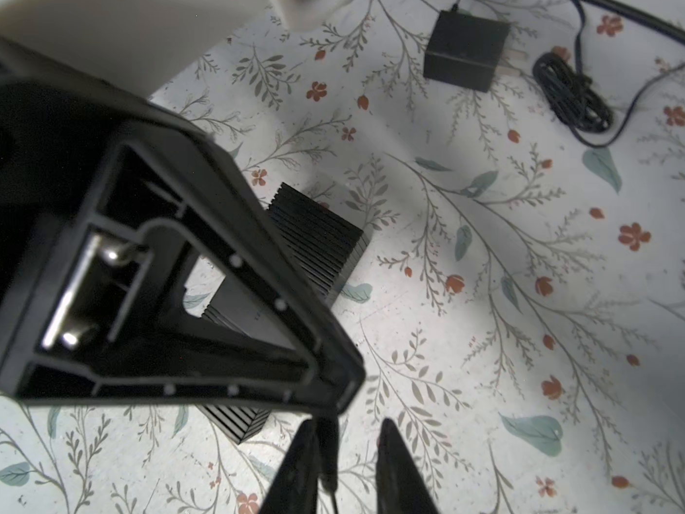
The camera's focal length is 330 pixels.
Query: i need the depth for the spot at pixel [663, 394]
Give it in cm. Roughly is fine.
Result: 18 cm.
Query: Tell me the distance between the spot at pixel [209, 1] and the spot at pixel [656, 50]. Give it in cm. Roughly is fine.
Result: 29 cm.
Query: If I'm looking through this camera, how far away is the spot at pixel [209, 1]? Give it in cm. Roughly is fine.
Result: 8 cm.
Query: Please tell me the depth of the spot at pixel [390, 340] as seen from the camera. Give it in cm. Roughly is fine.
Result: 21 cm.
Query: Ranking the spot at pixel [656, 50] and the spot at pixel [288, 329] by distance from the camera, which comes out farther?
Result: The spot at pixel [656, 50].
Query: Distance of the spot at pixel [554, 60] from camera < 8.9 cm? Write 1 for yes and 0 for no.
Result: 0
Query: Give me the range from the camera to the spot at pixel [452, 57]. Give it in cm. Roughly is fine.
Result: 21 cm.
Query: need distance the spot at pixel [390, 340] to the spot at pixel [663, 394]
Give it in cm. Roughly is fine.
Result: 15 cm.
